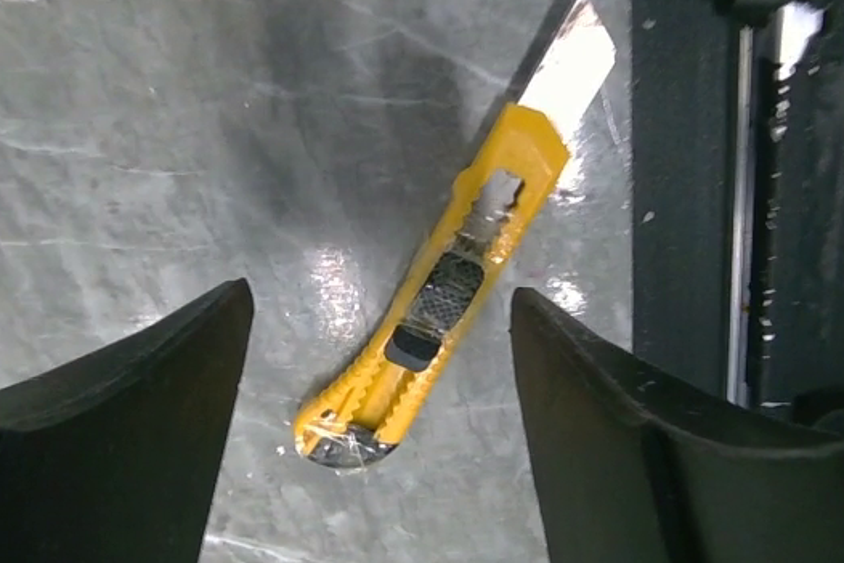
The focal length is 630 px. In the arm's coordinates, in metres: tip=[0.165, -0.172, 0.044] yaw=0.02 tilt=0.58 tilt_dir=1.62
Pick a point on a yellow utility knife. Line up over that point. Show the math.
Yellow utility knife: pixel (353, 424)
Going straight down, the gripper lands at: (388, 246)
Offset right in the picture ≈ -0.011 m
Offset up in the picture ≈ -0.057 m
Picture right, in the arm's axes = (cos(yaw), sin(yaw)) = (cos(0.02), sin(0.02)) = (1.000, 0.020)
Picture up, in the arm's axes = (-sin(yaw), cos(yaw)) = (-0.020, 1.000)
Move = offset right × picture right + offset up × picture up = -0.011 × (1.000, 0.020) + (-0.057) × (-0.020, 1.000) = (-0.010, -0.057) m
Goal = tip + move = (0.165, -0.172) + (-0.010, -0.057) = (0.155, -0.229) m
Length of the move = √((-0.010)² + (-0.057)²) = 0.058 m
Lined up before the move (within 0.02 m)? 0.058 ≥ 0.02, so no
